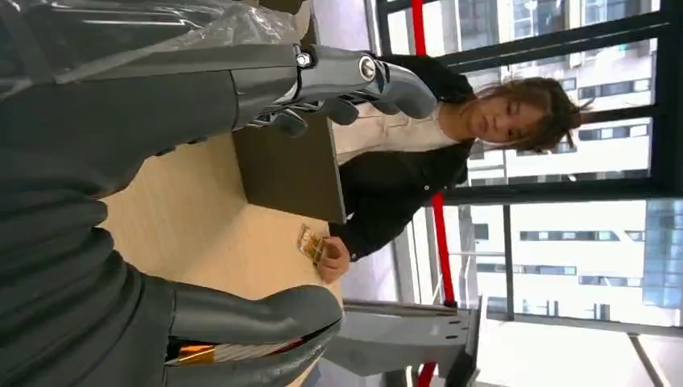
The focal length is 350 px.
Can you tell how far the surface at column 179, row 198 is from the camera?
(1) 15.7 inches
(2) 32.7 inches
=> (1) 15.7 inches
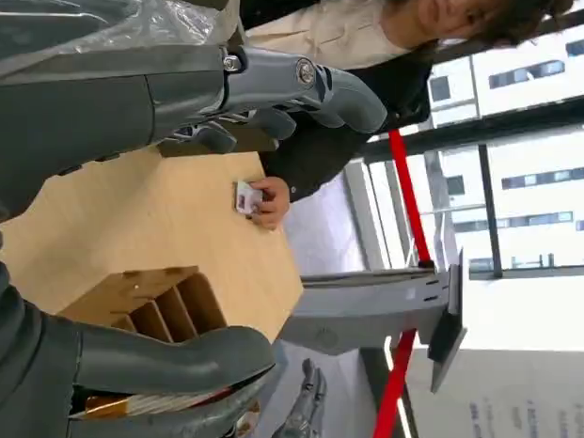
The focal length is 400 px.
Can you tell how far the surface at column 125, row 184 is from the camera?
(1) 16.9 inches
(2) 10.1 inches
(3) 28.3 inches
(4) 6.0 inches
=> (1) 16.9 inches
